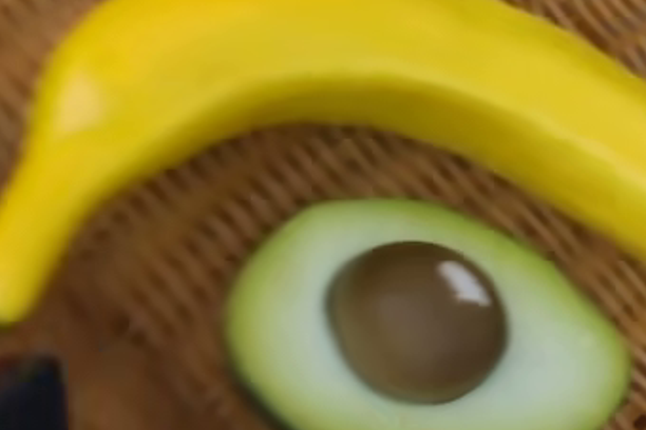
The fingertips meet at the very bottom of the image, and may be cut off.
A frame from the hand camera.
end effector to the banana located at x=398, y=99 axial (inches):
5.1
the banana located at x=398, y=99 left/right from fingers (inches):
left 1.0
